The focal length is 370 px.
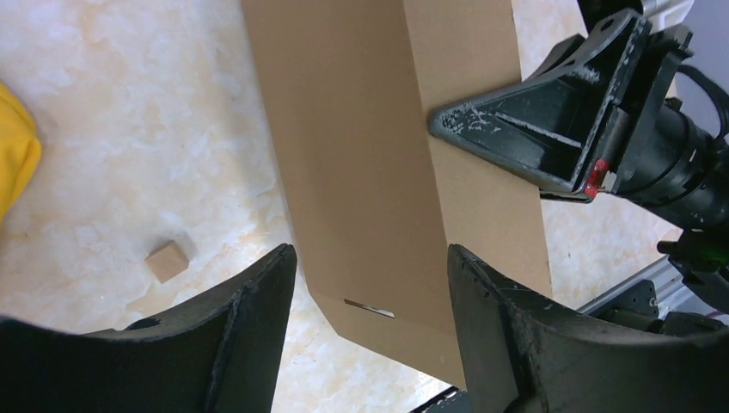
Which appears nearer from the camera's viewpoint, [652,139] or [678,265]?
[652,139]

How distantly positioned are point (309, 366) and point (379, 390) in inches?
3.67

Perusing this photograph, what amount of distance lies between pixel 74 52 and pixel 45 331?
14.05 inches

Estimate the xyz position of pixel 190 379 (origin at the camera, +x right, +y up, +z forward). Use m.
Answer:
(-0.032, -0.030, 0.065)

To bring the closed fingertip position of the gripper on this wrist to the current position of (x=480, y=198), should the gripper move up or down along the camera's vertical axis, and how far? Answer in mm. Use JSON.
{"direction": "up", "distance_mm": 24}

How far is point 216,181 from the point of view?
1.134 ft

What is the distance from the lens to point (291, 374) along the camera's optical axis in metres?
0.388

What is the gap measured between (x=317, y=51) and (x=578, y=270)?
48.3 cm

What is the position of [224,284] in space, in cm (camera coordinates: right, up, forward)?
(-4.0, -2.1, 10.2)

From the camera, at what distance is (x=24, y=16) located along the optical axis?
28.5 cm

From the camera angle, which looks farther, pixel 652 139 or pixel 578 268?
pixel 578 268

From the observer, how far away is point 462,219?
203 mm

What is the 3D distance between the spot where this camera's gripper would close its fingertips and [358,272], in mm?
143

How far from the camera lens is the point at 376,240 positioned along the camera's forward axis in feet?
0.838

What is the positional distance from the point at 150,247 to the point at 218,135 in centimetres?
11.7

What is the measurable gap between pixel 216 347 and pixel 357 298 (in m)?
0.239

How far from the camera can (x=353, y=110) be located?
0.236 metres

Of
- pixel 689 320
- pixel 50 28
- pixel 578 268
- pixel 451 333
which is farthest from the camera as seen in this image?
pixel 578 268

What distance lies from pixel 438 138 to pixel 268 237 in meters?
0.230

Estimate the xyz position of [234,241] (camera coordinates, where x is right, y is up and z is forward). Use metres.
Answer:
(-0.131, -0.033, 0.356)

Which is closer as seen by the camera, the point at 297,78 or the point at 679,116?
the point at 679,116

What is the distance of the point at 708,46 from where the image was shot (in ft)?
1.917

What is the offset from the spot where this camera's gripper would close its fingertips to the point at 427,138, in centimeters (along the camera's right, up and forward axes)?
(3.0, 5.5, 4.5)

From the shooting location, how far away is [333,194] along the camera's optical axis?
11.32 inches

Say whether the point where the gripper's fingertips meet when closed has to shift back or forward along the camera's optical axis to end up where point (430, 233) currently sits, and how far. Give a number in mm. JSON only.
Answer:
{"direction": "forward", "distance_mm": 60}

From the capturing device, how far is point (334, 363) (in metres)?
0.405

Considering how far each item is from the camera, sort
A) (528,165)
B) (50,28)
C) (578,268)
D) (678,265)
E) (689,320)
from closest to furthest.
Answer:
(528,165)
(678,265)
(50,28)
(689,320)
(578,268)
